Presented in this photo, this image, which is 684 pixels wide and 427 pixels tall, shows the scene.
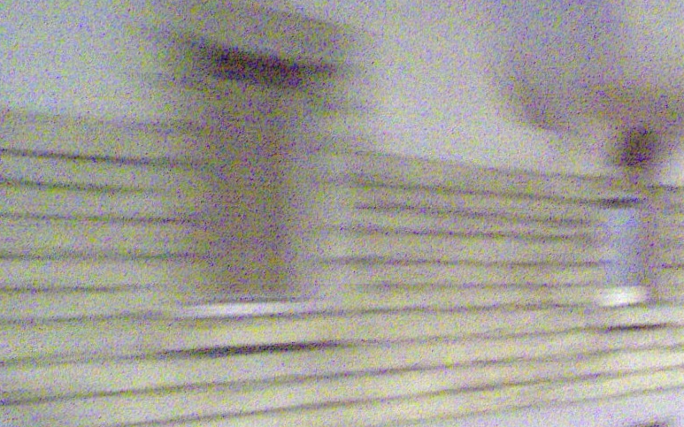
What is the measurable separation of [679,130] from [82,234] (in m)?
5.63

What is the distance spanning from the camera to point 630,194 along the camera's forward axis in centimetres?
853

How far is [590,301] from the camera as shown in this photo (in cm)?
781

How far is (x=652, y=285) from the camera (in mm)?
8596

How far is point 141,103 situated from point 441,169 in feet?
7.62

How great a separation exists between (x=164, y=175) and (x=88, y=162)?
43 cm

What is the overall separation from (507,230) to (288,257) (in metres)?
1.93

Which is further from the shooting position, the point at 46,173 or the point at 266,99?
the point at 266,99

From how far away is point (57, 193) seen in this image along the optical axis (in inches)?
213

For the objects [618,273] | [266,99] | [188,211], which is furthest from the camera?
[618,273]

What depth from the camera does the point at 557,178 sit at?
24.9 feet

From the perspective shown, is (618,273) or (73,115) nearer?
(73,115)

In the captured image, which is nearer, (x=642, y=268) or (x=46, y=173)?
(x=46, y=173)

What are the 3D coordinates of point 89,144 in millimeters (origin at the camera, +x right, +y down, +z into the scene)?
(-1450, -374, 5517)

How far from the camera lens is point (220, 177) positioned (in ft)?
20.4

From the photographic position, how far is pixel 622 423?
7.83 m

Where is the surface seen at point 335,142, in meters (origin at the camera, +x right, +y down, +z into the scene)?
(-0.03, -0.48, 6.44)

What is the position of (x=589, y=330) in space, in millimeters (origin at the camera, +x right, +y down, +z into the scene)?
(2271, 1017, 7777)

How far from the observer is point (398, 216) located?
6.69 meters

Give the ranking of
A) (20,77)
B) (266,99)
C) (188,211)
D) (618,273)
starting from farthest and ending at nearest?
(618,273)
(266,99)
(188,211)
(20,77)

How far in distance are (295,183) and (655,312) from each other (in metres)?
3.92

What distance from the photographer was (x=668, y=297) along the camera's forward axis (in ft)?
27.6

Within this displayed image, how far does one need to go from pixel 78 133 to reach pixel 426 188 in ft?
8.46
